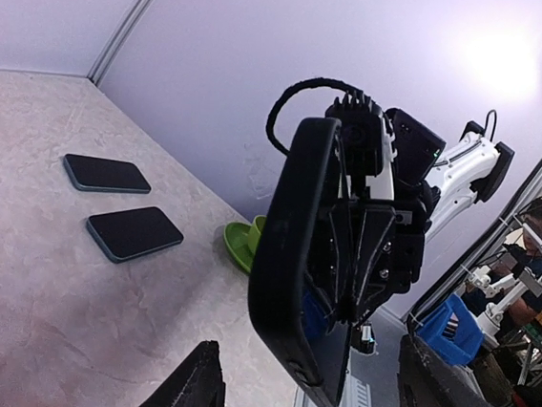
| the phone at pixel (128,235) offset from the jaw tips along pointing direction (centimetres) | 25 |
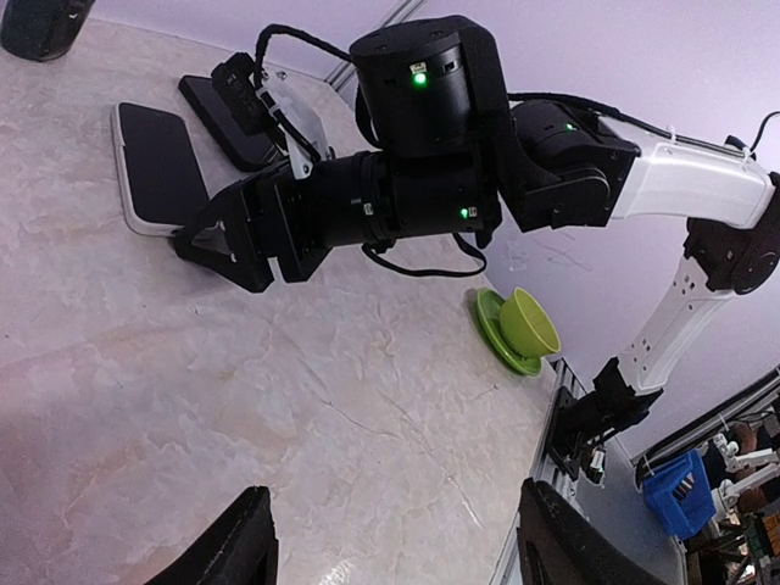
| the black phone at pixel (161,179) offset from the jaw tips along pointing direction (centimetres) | 24 |
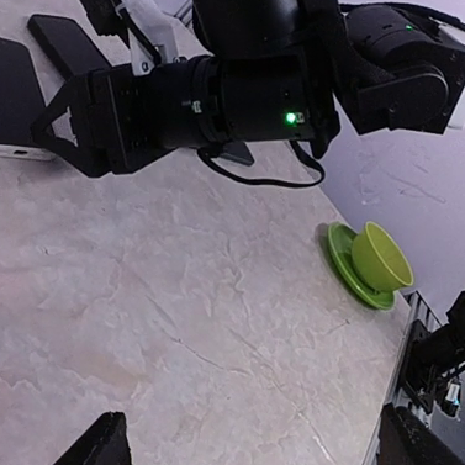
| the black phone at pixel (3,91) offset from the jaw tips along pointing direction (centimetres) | 26 |
